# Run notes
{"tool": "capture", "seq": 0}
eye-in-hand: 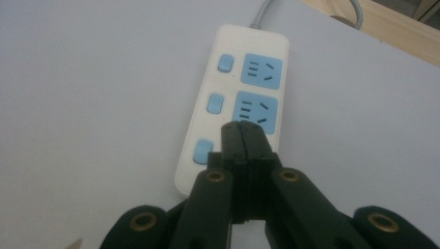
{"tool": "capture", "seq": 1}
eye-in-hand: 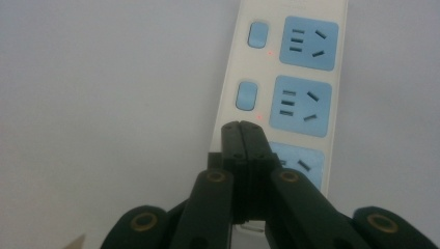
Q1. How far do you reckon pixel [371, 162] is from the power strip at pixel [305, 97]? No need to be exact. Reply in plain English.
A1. A straight line from pixel [371, 162] to the power strip at pixel [305, 97] would be 7 centimeters long.

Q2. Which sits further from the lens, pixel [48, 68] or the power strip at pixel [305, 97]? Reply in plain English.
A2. Between pixel [48, 68] and the power strip at pixel [305, 97], the one that lies farther from the camera is pixel [48, 68].

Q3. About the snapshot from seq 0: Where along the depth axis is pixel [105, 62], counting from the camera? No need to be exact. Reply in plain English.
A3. Seen from the camera, pixel [105, 62] lies at a depth of 23 centimeters.

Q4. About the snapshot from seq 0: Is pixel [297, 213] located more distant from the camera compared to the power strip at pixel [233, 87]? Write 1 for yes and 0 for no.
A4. 0

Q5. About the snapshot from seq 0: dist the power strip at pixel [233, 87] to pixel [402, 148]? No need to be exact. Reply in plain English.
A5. The straight-line distance between the power strip at pixel [233, 87] and pixel [402, 148] is 17 centimeters.

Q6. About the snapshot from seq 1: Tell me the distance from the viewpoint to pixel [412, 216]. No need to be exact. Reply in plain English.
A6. From where the picture was taken, pixel [412, 216] is about 15 centimeters away.

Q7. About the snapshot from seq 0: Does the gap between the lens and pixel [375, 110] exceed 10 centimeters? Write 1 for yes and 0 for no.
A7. 1

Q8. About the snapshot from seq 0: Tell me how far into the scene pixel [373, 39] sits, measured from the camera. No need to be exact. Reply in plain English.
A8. From where the picture was taken, pixel [373, 39] is about 27 centimeters away.

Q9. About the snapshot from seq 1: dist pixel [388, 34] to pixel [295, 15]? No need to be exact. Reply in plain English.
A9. The direct distance between pixel [388, 34] and pixel [295, 15] works out to 9 centimeters.

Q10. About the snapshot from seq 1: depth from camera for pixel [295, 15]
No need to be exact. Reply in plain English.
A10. Pixel [295, 15] has a depth from the camera of 15 centimeters.

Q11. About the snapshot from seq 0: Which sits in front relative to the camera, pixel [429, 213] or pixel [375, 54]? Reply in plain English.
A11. From the camera's viewpoint, the closer of pixel [429, 213] and pixel [375, 54] is pixel [429, 213].

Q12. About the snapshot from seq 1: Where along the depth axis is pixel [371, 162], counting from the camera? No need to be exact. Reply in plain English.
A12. From where the picture was taken, pixel [371, 162] is about 16 centimeters away.

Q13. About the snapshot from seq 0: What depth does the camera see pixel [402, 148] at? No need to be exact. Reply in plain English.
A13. Pixel [402, 148] lies at roughly 21 centimeters from the camera.

